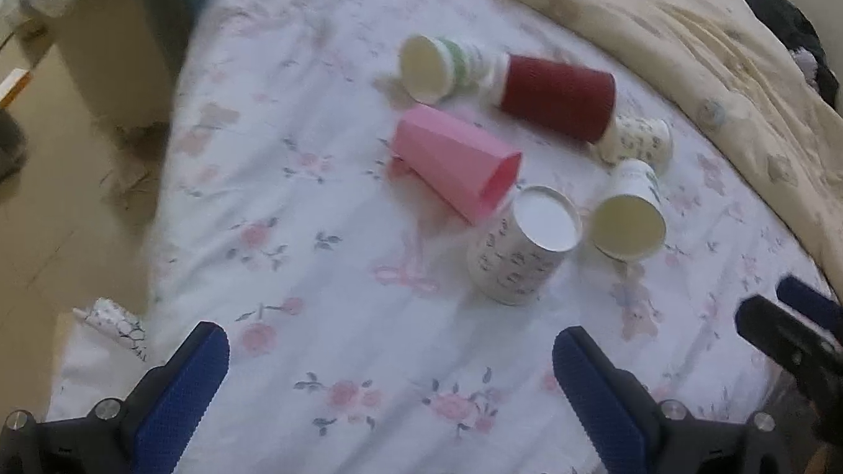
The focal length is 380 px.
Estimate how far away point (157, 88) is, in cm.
71.7
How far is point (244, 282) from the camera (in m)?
0.241
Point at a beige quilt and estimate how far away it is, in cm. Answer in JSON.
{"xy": [654, 8], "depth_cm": 51.8}
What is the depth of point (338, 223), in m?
0.288
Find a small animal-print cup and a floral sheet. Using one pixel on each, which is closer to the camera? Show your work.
Small animal-print cup: pixel (513, 258), depth ≈ 24.3 cm
Floral sheet: pixel (388, 420), depth ≈ 21.0 cm
Compare the depths: 21.0 < 24.3
Answer: floral sheet
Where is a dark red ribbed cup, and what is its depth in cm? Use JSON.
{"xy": [568, 98], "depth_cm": 34.3}
